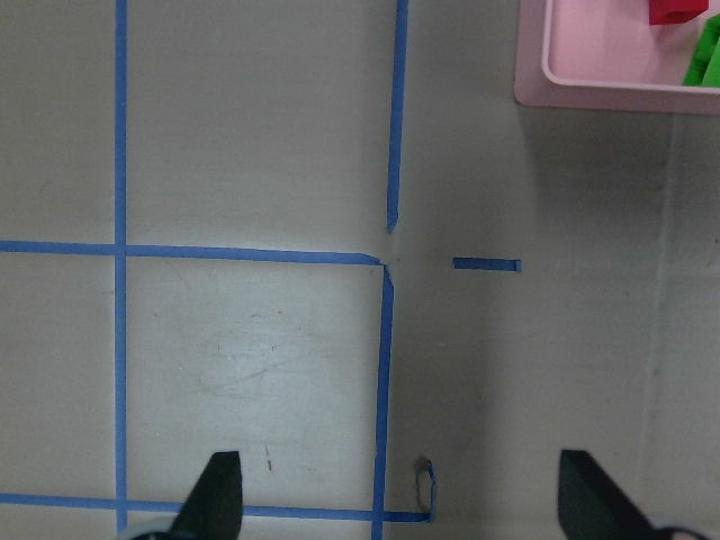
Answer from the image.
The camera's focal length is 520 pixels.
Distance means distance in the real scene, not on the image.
Checking: how far is the spot at pixel (462, 444) from the spot at pixel (21, 433)? A rough figure will do. Answer: 41 cm
From the spot at pixel (428, 212), how far is the spot at pixel (536, 172)? A rough figure will do. Answer: 10 cm
The spot at pixel (462, 444): less than 90 cm from camera? (yes/no) Answer: Yes
what depth is the spot at pixel (536, 172) at
A rough figure will do. Answer: 46 cm
